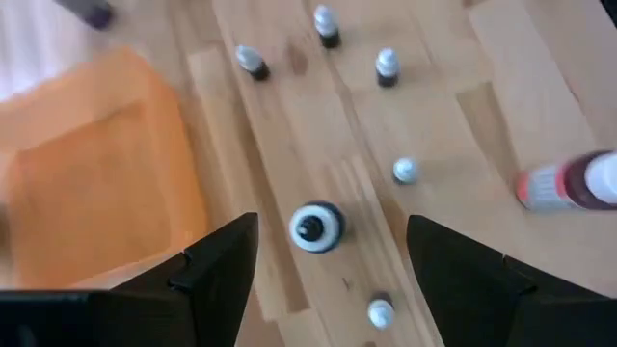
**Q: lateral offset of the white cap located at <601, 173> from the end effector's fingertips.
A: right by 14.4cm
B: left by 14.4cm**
A

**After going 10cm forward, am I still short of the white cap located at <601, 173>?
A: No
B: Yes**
A

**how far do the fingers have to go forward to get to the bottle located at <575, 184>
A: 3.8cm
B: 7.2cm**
B

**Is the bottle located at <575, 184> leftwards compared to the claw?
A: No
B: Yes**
A

